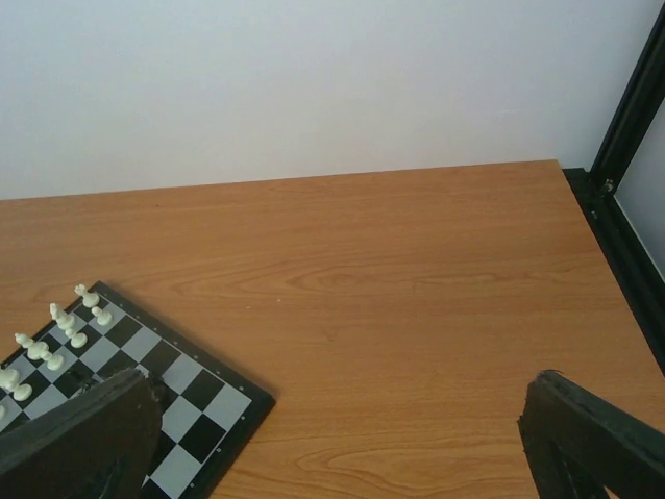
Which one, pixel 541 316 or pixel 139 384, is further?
pixel 541 316

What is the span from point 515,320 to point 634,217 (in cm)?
24.8

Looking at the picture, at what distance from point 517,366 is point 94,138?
0.604 m

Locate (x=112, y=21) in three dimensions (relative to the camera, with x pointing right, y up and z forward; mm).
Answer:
(-244, 252, 446)

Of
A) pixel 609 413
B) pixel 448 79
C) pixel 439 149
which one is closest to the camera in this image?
pixel 609 413

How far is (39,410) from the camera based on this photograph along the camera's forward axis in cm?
39.0

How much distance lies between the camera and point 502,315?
1.351ft

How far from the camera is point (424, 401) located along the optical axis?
1.199 ft

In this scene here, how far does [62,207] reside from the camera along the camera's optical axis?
0.636 metres

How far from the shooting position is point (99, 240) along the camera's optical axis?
0.572 metres

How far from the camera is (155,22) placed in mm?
444

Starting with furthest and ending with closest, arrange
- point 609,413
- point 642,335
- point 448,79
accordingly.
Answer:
point 448,79 → point 642,335 → point 609,413

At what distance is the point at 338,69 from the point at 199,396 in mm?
385

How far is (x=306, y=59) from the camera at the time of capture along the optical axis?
1.547 feet

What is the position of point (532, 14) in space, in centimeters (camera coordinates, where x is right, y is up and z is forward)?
(20.9, 24.7, 42.2)

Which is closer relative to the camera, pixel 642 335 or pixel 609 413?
pixel 609 413

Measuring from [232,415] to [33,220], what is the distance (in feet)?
1.621

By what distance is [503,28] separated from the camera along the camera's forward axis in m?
0.434

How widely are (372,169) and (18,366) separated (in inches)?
19.12

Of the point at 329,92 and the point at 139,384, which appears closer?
the point at 139,384

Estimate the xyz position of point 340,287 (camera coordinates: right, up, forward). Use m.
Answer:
(0.009, -0.042, 0.462)

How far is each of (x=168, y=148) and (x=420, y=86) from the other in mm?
355

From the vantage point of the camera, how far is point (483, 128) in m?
0.532
